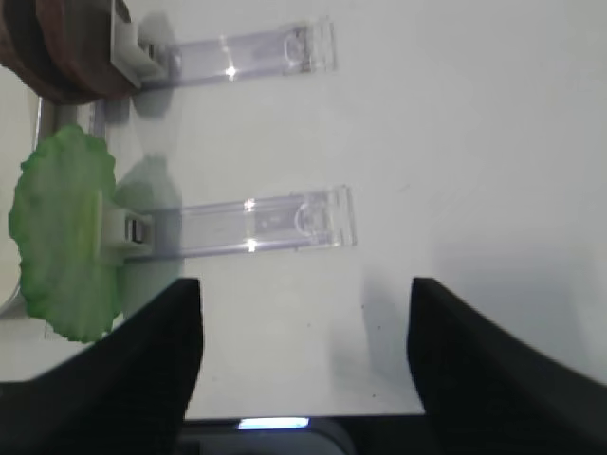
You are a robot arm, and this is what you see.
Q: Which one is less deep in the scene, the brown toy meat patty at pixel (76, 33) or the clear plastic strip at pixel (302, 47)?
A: the brown toy meat patty
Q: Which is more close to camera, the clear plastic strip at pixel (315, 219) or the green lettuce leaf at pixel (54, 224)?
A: the green lettuce leaf
